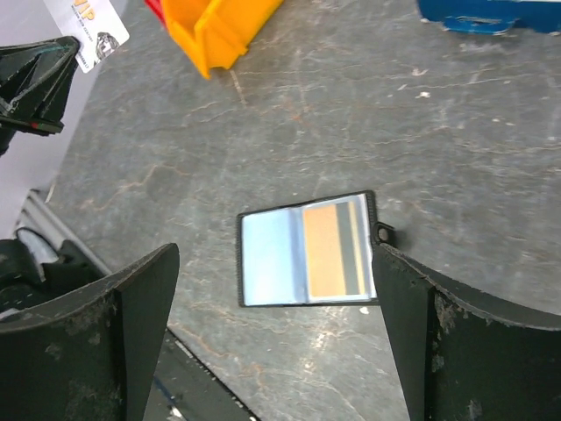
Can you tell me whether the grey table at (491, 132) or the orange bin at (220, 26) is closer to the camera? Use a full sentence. Comparing the grey table at (491, 132) and the orange bin at (220, 26), the smaller distance from the camera belongs to the grey table.
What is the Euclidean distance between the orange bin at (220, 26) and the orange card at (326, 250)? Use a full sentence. The Euclidean distance from the orange bin at (220, 26) to the orange card at (326, 250) measures 28 centimetres.
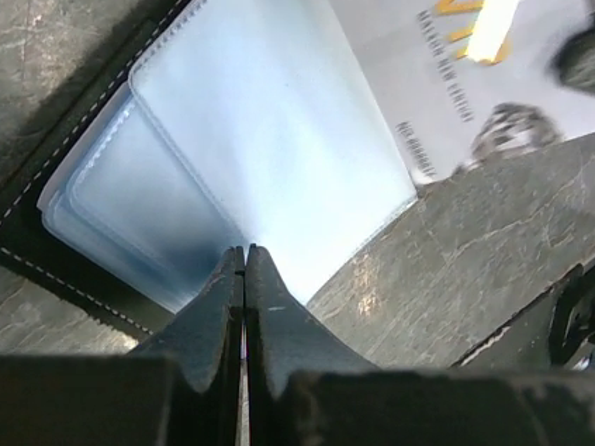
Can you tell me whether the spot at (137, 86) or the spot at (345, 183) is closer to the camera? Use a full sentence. Comparing the spot at (137, 86) and the spot at (345, 183), the smaller distance from the camera belongs to the spot at (137, 86).
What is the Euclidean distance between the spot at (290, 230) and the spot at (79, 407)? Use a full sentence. The Euclidean distance from the spot at (290, 230) to the spot at (79, 407) measures 13 centimetres.
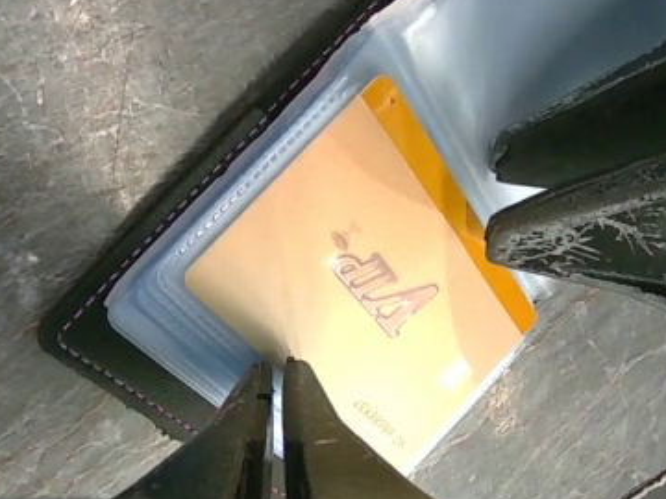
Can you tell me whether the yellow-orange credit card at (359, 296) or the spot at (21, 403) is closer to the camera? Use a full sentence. Comparing the yellow-orange credit card at (359, 296) and the spot at (21, 403), the smaller distance from the camera belongs to the spot at (21, 403).
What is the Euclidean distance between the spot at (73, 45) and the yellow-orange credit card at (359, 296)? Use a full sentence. The Euclidean distance from the spot at (73, 45) to the yellow-orange credit card at (359, 296) measures 7 centimetres.
